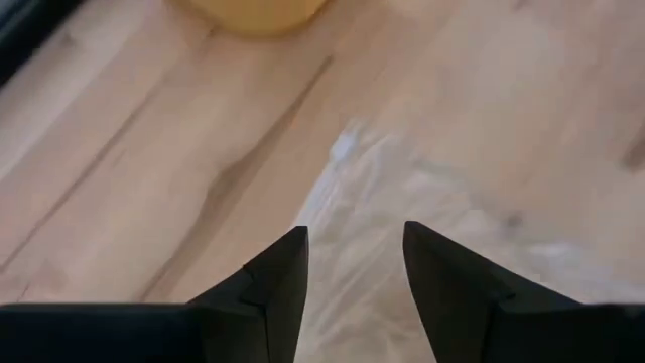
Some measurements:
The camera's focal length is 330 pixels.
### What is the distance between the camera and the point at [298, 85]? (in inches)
Around 8.6 in.

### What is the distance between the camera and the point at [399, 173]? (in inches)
Around 7.8 in.

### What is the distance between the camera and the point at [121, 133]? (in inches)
Around 8.8 in.

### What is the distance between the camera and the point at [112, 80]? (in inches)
Around 9.3 in.

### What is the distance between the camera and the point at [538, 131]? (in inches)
Around 7.7 in.

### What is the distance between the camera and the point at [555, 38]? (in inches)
Around 8.2 in.

